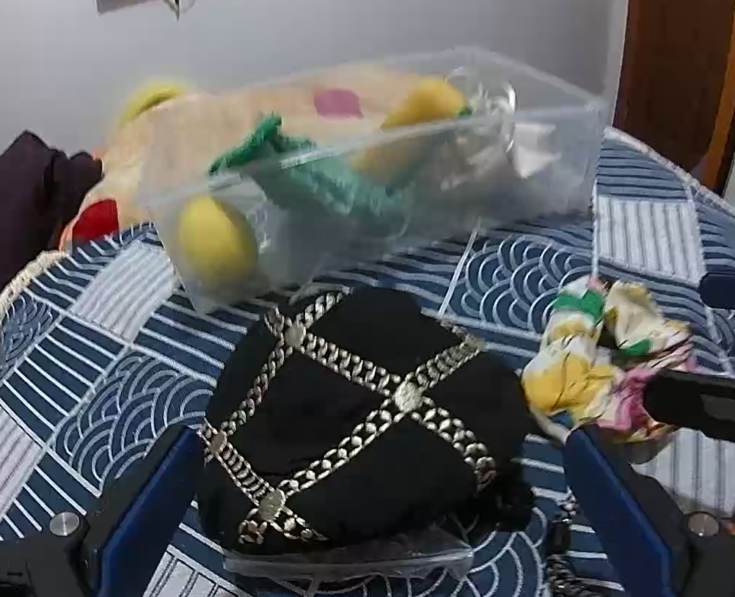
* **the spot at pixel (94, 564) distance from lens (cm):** 5.7
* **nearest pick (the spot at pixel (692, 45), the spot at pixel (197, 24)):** spot at pixel (197, 24)
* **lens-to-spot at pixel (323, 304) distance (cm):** 16.1
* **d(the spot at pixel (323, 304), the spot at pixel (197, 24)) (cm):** 150.4
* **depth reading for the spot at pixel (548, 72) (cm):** 185.1
